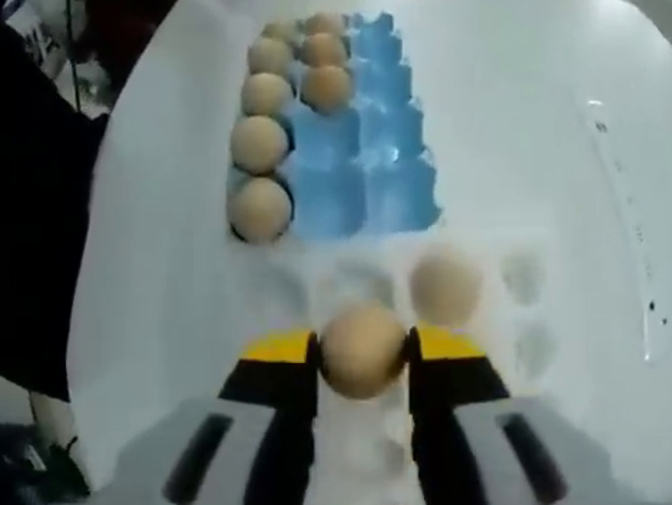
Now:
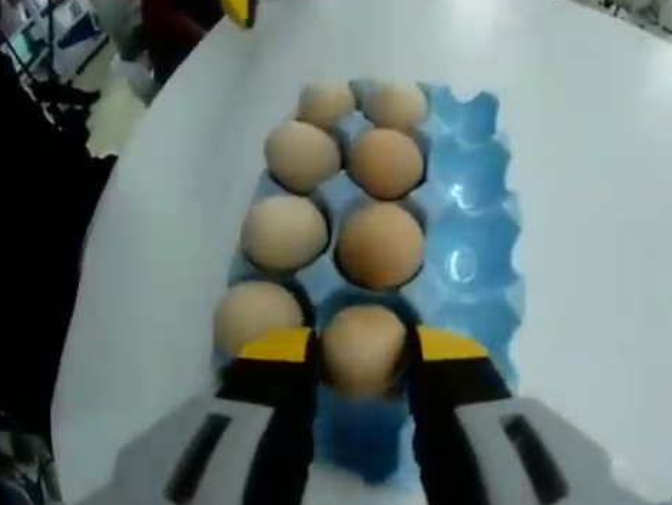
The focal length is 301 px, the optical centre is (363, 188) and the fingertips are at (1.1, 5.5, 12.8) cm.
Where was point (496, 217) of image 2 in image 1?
[407, 111]
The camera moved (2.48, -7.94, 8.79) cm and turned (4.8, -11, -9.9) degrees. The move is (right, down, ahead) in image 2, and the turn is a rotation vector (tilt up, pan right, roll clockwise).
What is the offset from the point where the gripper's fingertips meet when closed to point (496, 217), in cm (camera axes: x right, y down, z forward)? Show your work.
Same point in image 1: (407, 111)
Lens distortion: too large to triangulate
Depth ≈ 15.0 cm
Right of the camera ≈ 7.1 cm
Down from the camera ≈ 1.5 cm
From the fingertips = (right, down, depth) - fingertips = (7.1, 1.5, 15.0) - (1.1, 5.5, 12.8) = (6.0, -4.0, 2.2) cm
Would closing now pinch that exact spot? no
